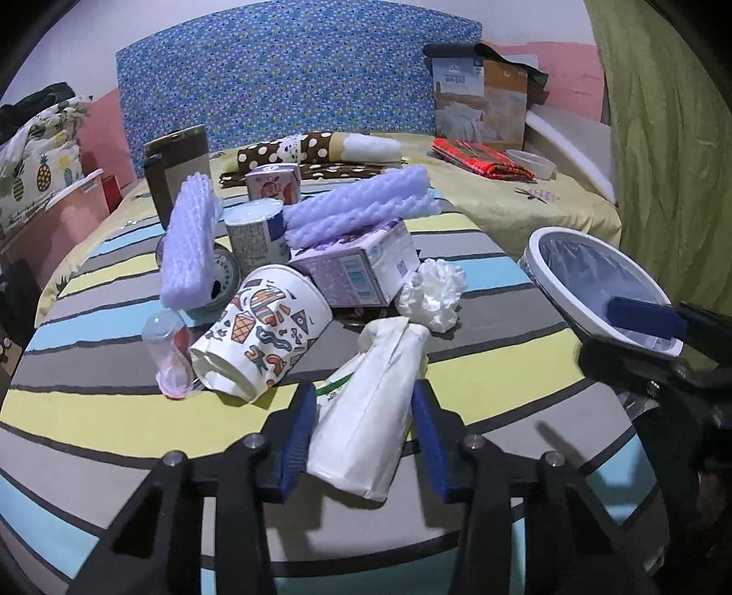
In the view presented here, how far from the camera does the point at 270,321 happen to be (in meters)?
0.147

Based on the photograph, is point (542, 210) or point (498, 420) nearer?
point (498, 420)

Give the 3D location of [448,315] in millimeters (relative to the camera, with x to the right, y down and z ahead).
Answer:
(52, -1, 167)

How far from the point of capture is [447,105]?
3.439 feet

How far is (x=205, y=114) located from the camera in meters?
0.933

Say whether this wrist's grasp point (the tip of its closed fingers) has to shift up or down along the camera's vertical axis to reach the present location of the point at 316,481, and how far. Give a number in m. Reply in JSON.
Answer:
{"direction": "down", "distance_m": 0.041}

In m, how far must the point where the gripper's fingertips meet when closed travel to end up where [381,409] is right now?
0.026

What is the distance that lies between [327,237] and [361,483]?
5.87 inches

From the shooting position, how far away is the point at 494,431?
12.8 cm

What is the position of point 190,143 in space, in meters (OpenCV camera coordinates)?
(-0.200, -0.201, 0.237)

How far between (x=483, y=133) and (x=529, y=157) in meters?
0.235

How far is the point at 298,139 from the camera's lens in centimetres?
63.9

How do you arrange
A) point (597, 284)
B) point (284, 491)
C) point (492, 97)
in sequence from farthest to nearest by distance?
point (492, 97), point (597, 284), point (284, 491)

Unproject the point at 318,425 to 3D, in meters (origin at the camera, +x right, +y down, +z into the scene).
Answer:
(-0.017, 0.043, 0.104)

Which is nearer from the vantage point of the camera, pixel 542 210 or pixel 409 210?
pixel 409 210

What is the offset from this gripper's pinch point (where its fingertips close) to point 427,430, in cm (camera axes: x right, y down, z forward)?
(2.3, 0.4, -4.1)

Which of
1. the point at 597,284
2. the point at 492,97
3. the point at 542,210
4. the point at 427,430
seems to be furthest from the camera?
the point at 492,97

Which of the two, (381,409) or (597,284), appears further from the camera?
(597,284)

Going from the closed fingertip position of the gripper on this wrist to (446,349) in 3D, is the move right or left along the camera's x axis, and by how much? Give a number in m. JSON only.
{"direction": "right", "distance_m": 0.053}

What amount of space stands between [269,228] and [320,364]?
10.2cm

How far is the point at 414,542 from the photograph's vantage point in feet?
0.297

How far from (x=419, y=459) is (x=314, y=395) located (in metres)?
0.060

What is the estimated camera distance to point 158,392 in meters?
0.140

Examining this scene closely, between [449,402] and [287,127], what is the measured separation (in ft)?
4.685

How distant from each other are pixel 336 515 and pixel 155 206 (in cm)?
33.4

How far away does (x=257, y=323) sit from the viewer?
143mm

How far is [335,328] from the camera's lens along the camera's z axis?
18.5 centimetres
